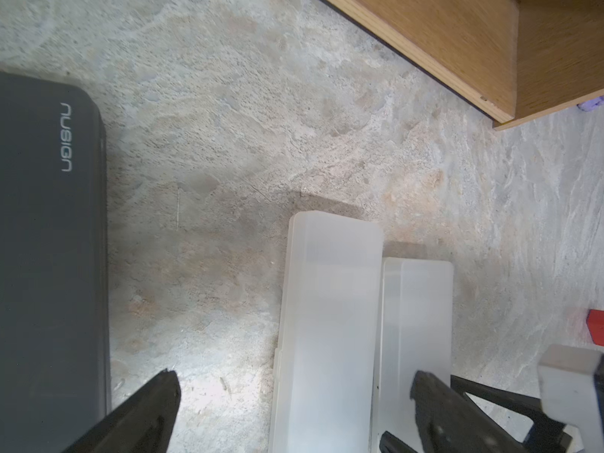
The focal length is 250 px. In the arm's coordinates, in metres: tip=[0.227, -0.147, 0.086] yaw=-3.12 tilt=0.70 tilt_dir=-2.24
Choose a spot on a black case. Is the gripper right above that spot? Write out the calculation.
Black case: at (25, 257)
Spot straight below the gripper: (241, 325)
Gap right in the image ≈ -0.094 m
Gap up in the image ≈ 0.042 m
Image right, in the arm's axes = (cos(yaw), sin(yaw)) = (cos(-3.12), sin(-3.12)) = (-1.000, -0.022)
Image up, in the arm's axes = (-sin(yaw), cos(yaw)) = (0.022, -1.000)
Move = gap right · image right + gap up · image up = -0.094 · (-1.000, -0.022) + 0.042 · (0.022, -1.000) = (0.095, -0.040) m
Goal = tip + move = (0.227, -0.147) + (0.095, -0.040) = (0.322, -0.187) m
Length of the move = √(0.095² + (-0.040)²) = 0.103 m
Lined up (within 0.02 m)? 0.103 ≥ 0.02, so no
